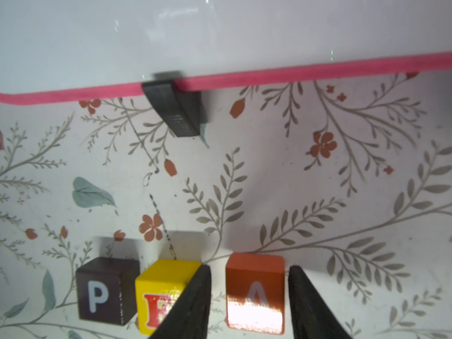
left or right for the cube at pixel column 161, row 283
left

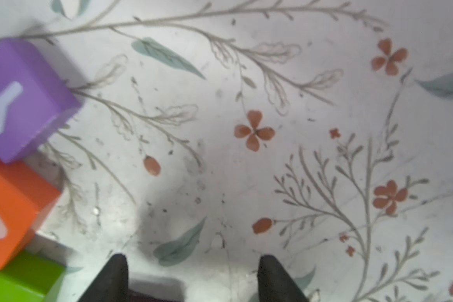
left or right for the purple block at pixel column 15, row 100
left

